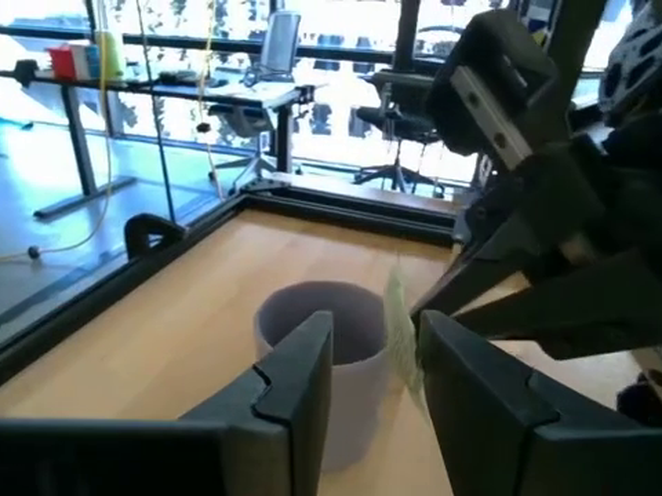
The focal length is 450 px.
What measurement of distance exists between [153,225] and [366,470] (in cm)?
37.4

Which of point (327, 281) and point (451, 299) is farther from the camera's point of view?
point (327, 281)

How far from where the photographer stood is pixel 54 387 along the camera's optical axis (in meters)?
0.338

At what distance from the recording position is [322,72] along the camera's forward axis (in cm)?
304.3

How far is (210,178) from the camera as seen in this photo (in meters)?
3.267

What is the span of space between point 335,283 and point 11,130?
4822 mm

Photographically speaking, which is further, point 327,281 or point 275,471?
point 327,281

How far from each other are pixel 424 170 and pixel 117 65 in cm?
187.6

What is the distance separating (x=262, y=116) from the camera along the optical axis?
247.5 cm

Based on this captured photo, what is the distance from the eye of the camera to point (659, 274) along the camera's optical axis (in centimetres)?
14.9

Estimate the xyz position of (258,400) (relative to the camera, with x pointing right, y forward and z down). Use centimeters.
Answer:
(-1.0, 6.3, 2.2)

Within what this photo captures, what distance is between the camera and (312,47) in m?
2.988

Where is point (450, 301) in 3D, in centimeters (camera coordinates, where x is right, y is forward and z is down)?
(4.7, 17.7, 2.1)

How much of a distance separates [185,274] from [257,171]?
9.426 ft

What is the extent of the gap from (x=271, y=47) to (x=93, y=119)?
1751 millimetres

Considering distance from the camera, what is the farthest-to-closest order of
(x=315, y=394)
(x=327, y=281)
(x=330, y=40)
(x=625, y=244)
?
(x=330, y=40), (x=327, y=281), (x=625, y=244), (x=315, y=394)

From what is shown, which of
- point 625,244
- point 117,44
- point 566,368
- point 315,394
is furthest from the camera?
point 117,44

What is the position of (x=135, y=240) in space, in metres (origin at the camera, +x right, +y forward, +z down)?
(-0.240, 0.542, -0.009)

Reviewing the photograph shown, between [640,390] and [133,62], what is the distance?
8.158ft

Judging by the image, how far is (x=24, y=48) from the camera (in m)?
3.562

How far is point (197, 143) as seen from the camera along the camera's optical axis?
139.96 inches

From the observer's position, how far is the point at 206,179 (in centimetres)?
325.5

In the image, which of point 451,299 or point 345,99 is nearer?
point 451,299
